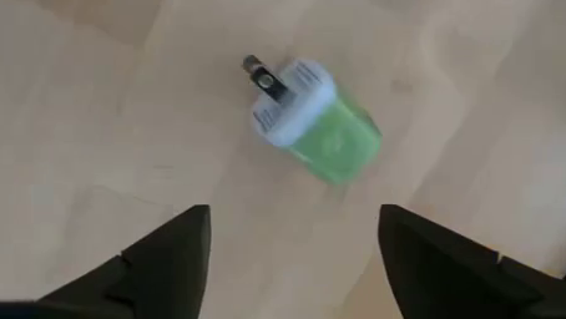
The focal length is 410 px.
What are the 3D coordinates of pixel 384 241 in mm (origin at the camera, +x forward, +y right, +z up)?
(106, 26, -21)

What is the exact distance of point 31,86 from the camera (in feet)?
0.395

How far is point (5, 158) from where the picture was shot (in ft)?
0.415

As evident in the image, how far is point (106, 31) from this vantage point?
12.2 centimetres

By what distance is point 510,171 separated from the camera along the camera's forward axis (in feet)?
0.721

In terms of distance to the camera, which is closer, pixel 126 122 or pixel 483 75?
pixel 126 122

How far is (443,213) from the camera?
215 mm

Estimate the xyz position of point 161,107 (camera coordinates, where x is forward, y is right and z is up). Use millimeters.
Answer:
(139, -43, 18)

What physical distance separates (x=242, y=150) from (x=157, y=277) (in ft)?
0.308

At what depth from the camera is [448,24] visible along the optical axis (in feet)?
0.547

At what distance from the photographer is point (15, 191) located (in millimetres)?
132

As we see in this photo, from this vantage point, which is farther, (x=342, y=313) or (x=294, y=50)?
(x=342, y=313)

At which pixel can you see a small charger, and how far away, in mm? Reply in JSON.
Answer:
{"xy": [312, 121], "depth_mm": 129}

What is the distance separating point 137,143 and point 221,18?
5.3cm

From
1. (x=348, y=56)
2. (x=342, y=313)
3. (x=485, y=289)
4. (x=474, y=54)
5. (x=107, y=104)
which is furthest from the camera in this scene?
(x=342, y=313)

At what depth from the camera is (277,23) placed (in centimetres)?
14.1

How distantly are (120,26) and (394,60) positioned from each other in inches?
4.13

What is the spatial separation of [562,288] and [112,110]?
0.127 meters
